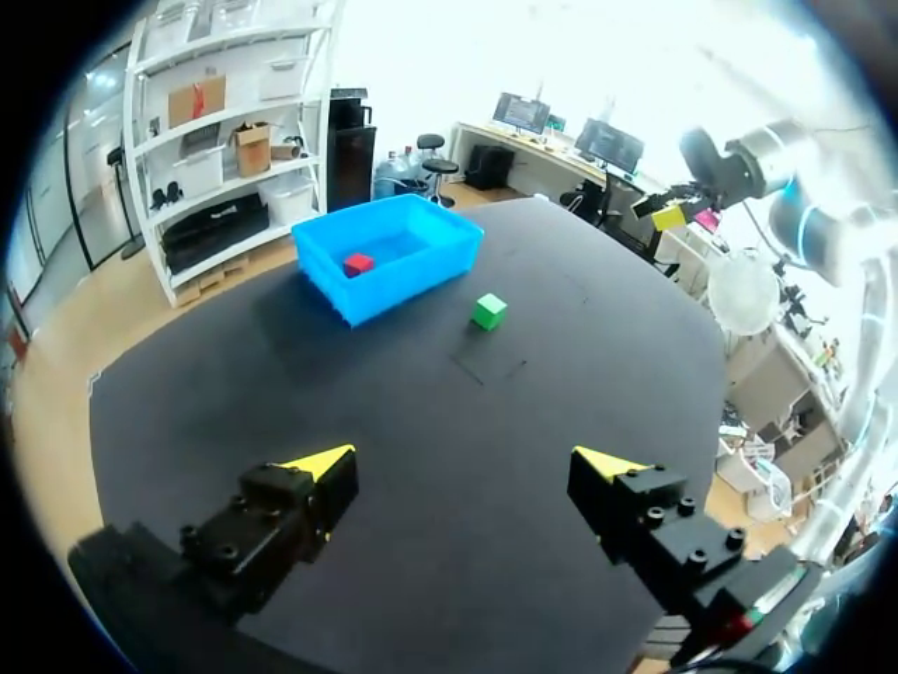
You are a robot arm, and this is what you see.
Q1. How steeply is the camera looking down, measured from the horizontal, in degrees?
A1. Approximately 46°

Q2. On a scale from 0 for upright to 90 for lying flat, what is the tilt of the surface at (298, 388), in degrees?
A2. Approximately 90°

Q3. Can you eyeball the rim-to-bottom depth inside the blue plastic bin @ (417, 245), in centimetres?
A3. Approximately 6.6 cm

